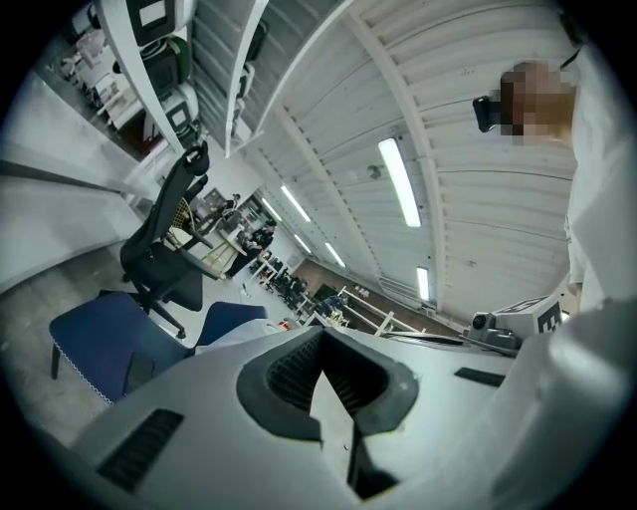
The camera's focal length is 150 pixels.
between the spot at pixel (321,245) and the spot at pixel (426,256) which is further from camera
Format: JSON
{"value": "spot at pixel (321,245)"}
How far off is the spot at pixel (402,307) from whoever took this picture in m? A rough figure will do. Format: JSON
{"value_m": 4.0}
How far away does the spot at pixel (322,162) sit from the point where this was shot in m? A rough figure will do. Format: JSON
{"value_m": 2.7}
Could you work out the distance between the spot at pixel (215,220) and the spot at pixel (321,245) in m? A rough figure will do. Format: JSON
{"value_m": 3.5}
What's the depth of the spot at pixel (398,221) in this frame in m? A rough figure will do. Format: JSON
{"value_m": 2.5}
